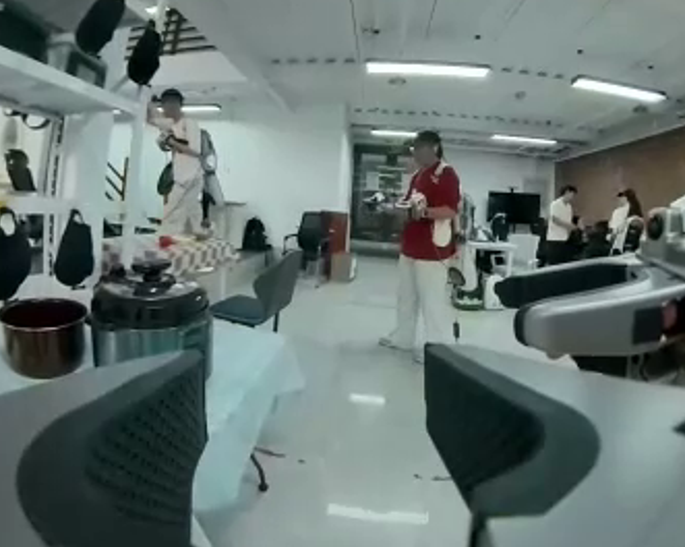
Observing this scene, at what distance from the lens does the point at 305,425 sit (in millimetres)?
1595

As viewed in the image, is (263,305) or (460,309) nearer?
(263,305)

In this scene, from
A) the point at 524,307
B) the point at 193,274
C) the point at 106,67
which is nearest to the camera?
the point at 524,307

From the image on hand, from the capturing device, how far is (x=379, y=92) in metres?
4.048

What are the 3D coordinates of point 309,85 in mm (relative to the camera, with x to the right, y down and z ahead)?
(-442, -2605, 3834)

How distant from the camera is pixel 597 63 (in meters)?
2.471

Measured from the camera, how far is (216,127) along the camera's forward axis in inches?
180.20

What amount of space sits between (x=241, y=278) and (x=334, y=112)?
2904 millimetres

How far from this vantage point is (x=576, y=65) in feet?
8.596

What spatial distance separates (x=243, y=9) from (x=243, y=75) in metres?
1.138

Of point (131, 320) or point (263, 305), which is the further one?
point (263, 305)

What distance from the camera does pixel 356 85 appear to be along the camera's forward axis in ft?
12.484

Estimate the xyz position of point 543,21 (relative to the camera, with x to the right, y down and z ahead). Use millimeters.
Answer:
(1904, -2132, 1992)

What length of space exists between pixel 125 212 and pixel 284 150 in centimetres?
388.3

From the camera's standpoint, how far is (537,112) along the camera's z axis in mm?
4230

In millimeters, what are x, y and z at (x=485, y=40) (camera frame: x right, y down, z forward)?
(1530, -2274, 2485)

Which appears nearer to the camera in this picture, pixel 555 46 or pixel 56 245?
pixel 56 245

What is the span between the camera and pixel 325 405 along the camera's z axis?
179.1cm

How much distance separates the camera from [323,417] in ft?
5.505

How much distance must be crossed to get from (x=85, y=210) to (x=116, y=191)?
3887 mm

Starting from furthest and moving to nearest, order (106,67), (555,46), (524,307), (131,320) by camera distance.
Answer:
1. (555,46)
2. (106,67)
3. (131,320)
4. (524,307)

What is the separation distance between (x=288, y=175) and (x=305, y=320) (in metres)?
2.596

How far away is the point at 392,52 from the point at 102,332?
370.3cm
